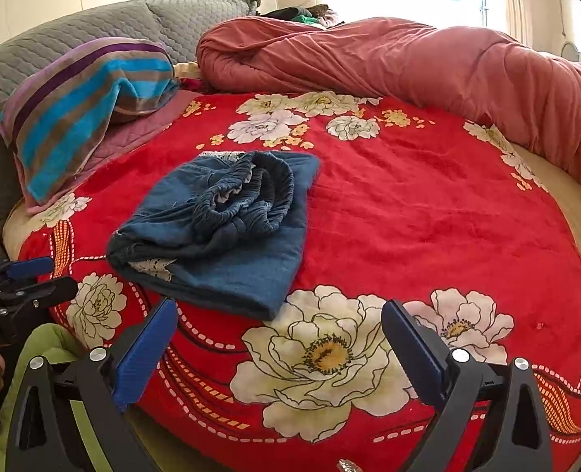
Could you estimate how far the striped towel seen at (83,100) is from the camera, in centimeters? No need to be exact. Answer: 39 centimeters
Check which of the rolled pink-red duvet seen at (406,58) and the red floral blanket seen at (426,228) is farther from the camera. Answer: the rolled pink-red duvet
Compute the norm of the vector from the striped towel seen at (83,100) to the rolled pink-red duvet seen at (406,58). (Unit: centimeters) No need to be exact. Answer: 81 centimeters
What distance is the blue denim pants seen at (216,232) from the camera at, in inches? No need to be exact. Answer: 8 inches
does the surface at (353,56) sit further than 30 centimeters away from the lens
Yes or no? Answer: yes
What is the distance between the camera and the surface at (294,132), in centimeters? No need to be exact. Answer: 44 centimeters
